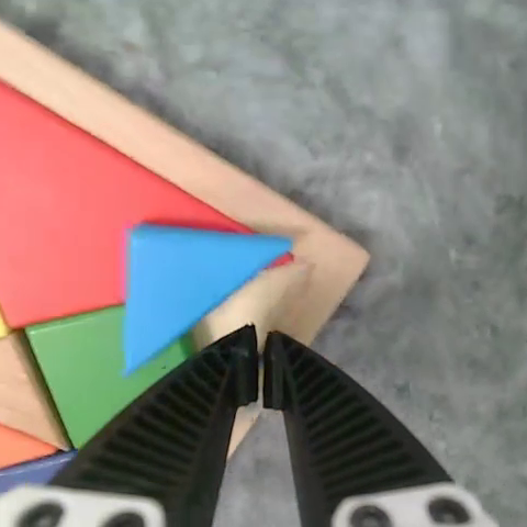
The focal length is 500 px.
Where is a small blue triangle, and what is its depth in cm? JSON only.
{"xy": [184, 286], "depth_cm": 11.5}
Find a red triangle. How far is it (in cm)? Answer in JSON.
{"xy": [58, 210], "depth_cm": 11.2}
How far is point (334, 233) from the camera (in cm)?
12.0
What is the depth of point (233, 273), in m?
0.115
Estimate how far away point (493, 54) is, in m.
0.117
